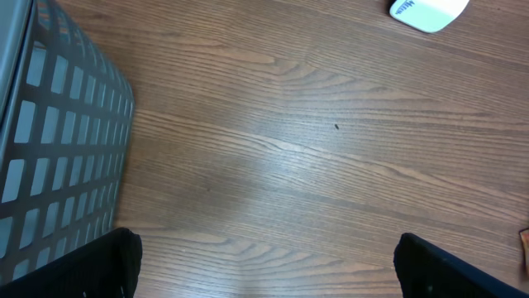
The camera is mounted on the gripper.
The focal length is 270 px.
(1) Looking at the image, does the grey slotted basket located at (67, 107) sit to the right of the end effector? Return a boolean.
Solution: False
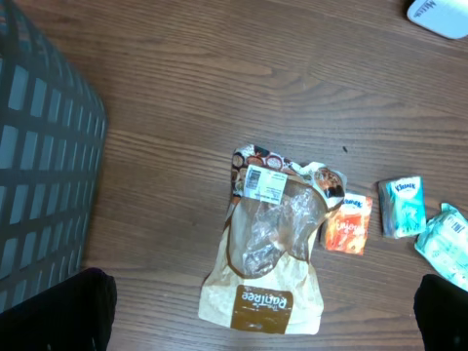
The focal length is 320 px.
(2) Looking at the image, does the grey slatted basket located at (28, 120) sit to the right of the end effector? Return a boolean.
Solution: False
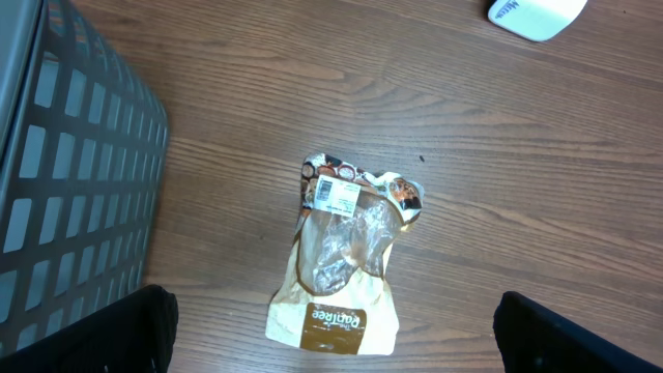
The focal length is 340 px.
(3) Looking at the image, does the grey slotted basket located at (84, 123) sit to the right of the end effector? Return a boolean.
Solution: False
